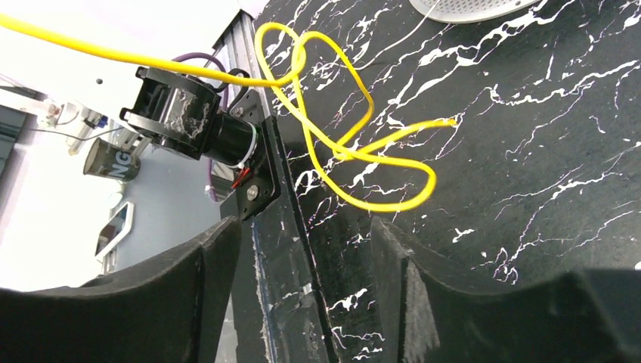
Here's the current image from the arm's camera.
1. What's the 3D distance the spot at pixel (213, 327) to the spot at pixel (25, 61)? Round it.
35 centimetres
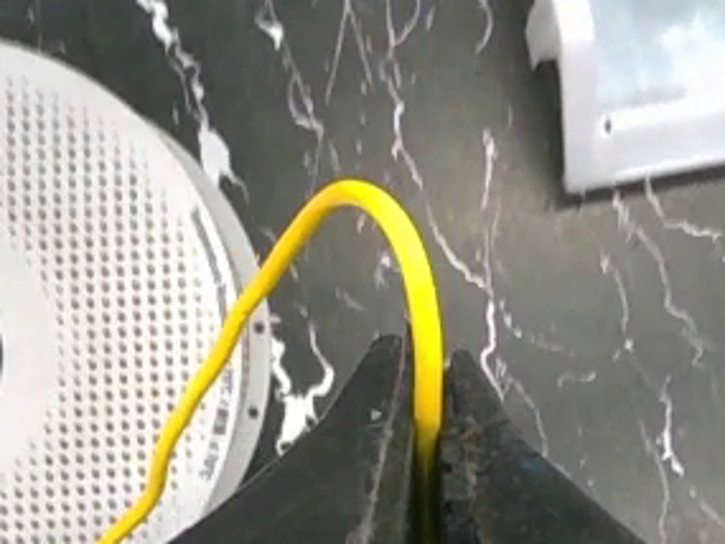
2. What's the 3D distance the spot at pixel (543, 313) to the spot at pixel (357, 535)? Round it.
32 centimetres
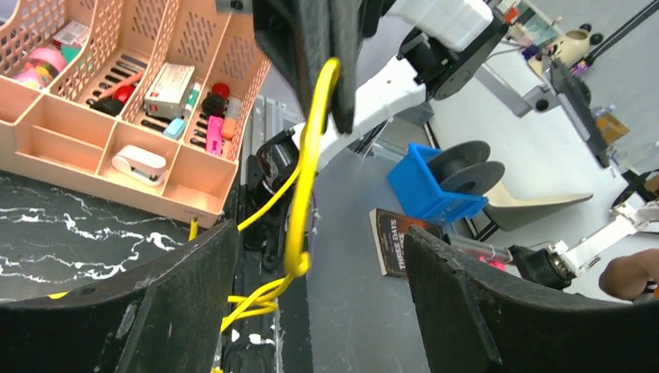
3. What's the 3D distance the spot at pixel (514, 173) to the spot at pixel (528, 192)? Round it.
17 centimetres
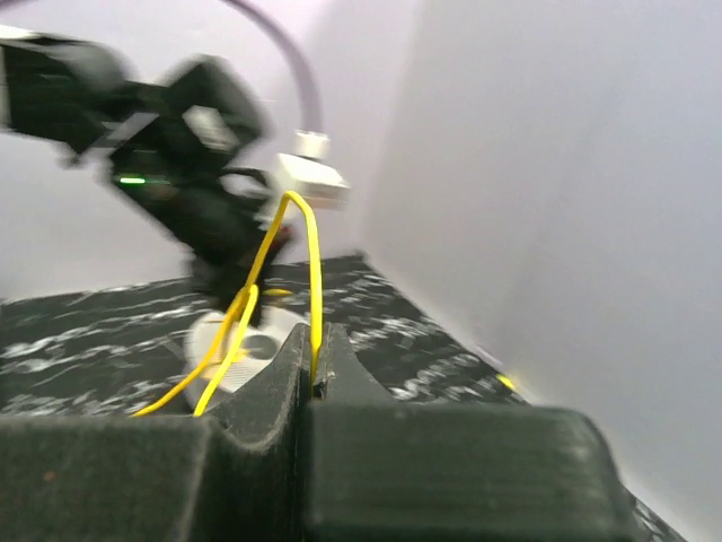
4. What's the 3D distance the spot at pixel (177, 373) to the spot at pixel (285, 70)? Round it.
53 centimetres
